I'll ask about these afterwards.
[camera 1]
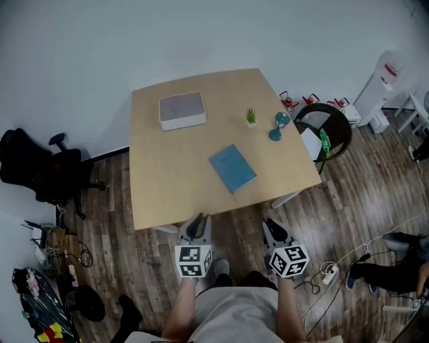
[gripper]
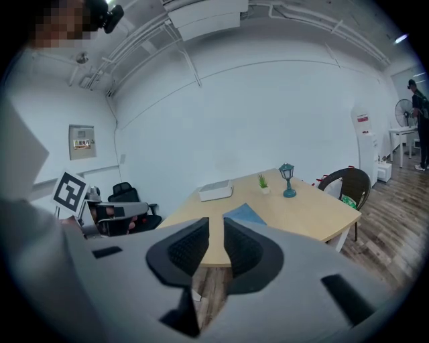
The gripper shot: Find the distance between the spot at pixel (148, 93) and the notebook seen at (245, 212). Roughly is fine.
About 205 cm, straight-line.
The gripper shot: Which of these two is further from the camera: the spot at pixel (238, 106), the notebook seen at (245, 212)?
Probably the spot at pixel (238, 106).
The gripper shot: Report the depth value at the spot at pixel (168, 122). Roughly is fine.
Close to 126 cm.
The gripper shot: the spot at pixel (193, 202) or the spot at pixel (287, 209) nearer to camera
The spot at pixel (287, 209) is nearer.
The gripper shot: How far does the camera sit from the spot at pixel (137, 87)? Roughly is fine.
It's roughly 128 cm from the lens.
